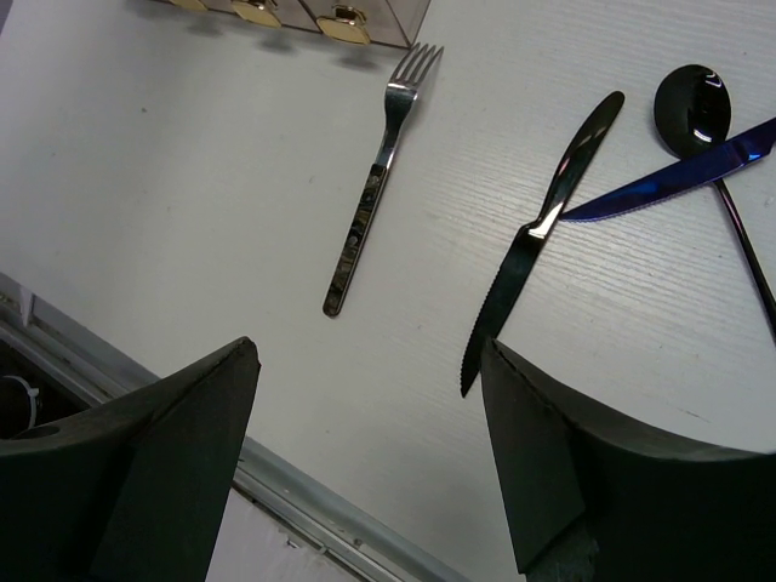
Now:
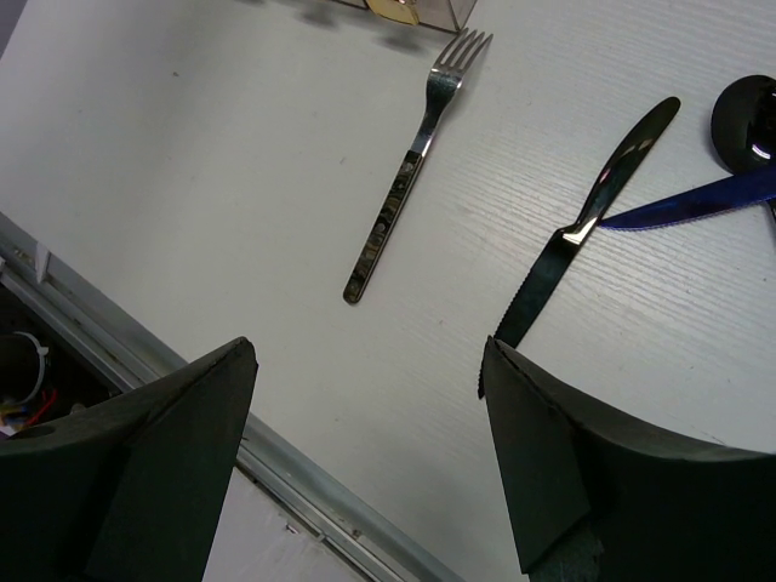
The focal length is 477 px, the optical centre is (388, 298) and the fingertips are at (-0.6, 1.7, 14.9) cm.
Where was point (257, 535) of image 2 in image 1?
[259, 553]
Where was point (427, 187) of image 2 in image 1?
[394, 197]
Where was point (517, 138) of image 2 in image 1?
[475, 143]
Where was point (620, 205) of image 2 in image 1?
[578, 198]
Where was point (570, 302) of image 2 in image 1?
[541, 295]
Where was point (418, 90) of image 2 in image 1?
[377, 105]
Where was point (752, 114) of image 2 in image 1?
[690, 101]
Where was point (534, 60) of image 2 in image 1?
[484, 67]
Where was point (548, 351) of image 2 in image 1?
[525, 344]
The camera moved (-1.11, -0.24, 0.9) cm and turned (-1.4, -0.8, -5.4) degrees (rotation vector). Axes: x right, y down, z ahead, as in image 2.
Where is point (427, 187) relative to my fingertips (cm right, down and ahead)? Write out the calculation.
Match in image 1: (394, 197)
Lens distortion: small, but the point shifts too little to triangulate reliably
Depth by eye ≈ 33.5 cm
Right of the camera = (x - centre x) × depth / focal length = (427 - 388) × 33.5 / 477 = 2.7 cm
Down from the camera = (y - centre y) × depth / focal length = (187 - 298) × 33.5 / 477 = -7.8 cm
From the fingertips = (right, down, depth) - fingertips = (2.7, -7.8, 33.5) - (-0.6, 1.7, 14.9) = (3.3, -9.5, 18.6) cm
Is that point where the fingertips would close? no
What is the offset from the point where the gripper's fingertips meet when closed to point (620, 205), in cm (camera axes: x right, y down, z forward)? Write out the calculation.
Match in image 1: (578, 198)
Lens distortion: small
Corrected for the turn = (578, 198) rotated by (1.4, 0.8, 5.4) degrees = (596, 204)
Parallax in x = 596 - 620 = -24 px
Pixels from centre = 596 - 388 = 208 px
Depth = (focal length × move right - pixels from centre × move ahead) / parallax = (477 × (-1.11) - 208 × 0.9) / (-24) = (-529.47 - 187.2) / (-24) = -716.67 / (-24) = 29.9 cm
Right of the camera = (x - centre x) × depth / focal length = (620 - 388) × 29.9 / 477 = 14.5 cm
Down from the camera = (y - centre y) × depth / focal length = (205 - 298) × 29.9 / 477 = -5.8 cm
From the fingertips = (right, down, depth) - fingertips = (14.5, -5.8, 29.9) - (-0.6, 1.7, 14.9) = (15.1, -7.5, 15.0) cm
Is that point where the fingertips would close? no
